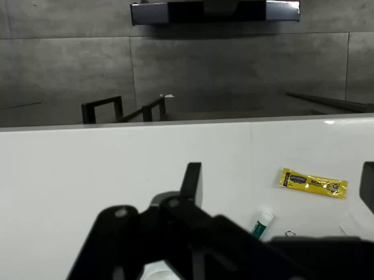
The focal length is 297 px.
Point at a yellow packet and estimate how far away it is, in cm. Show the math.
Location: (314, 184)
Opposite edges: (279, 176), (346, 190)
Apparent size = √((346 - 279)² + (190 - 176)²) = 68 px
True size ≈ 10.6 cm
Depth = focal length × true size / apparent size = 297 × 10.6 / 68 = 46.3 cm
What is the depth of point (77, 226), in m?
0.461
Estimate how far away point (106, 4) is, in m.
1.229
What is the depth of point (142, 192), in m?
0.451
